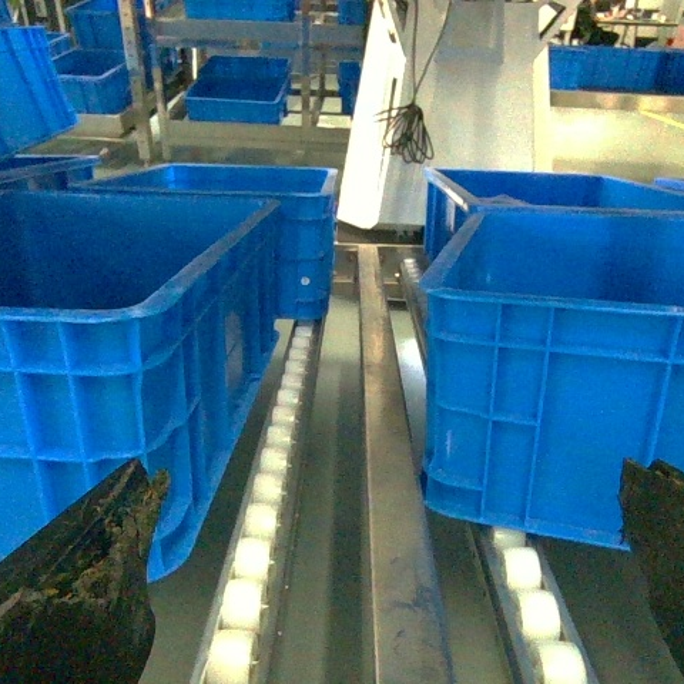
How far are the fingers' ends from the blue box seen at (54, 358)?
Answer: Around 8.9 in.
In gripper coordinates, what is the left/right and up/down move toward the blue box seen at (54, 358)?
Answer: Left by 5.8 in, then down by 2.7 in.
